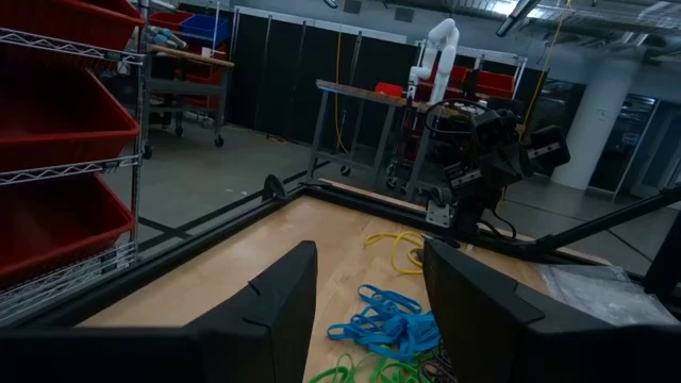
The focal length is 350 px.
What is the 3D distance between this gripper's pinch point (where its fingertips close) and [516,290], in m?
0.05

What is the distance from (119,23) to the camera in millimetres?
947

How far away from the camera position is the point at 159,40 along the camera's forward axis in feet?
11.91

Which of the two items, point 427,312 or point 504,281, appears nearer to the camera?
point 504,281

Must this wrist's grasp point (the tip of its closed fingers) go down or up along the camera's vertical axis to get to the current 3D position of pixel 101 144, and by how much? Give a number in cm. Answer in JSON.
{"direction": "up", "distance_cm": 16.9}

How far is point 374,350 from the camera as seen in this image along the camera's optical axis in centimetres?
34.3

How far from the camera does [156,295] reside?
372 millimetres

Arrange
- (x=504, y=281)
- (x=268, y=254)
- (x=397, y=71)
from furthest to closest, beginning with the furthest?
(x=397, y=71) > (x=268, y=254) > (x=504, y=281)

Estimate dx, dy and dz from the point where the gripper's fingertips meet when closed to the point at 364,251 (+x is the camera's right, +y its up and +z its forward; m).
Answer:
(0.026, -0.077, 0.475)

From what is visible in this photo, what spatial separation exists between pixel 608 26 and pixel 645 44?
2.322 ft

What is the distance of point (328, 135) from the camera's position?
3.63 meters

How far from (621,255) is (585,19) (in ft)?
8.98

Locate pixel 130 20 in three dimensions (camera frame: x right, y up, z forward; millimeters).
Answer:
(-602, 494, 965)

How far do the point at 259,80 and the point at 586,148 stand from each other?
458.5 cm

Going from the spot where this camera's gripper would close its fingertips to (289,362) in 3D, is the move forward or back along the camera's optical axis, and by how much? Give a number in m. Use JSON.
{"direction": "back", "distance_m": 0.038}

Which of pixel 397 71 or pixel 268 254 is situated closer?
pixel 268 254

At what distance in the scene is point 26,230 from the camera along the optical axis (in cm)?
104.5

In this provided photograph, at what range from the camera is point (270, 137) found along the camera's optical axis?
4.96 metres

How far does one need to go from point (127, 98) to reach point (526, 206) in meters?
4.34

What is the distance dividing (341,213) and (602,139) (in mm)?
5296

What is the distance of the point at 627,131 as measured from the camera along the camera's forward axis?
15.219ft

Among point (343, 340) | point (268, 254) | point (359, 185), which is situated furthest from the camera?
point (359, 185)

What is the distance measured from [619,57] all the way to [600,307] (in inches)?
209.99

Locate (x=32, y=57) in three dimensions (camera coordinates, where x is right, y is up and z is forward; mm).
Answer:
(-769, 340, 846)

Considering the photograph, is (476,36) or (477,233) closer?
(477,233)

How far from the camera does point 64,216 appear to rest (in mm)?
1168

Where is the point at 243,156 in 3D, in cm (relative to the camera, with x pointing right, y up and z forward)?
(-109.1, 41.7, 376.9)
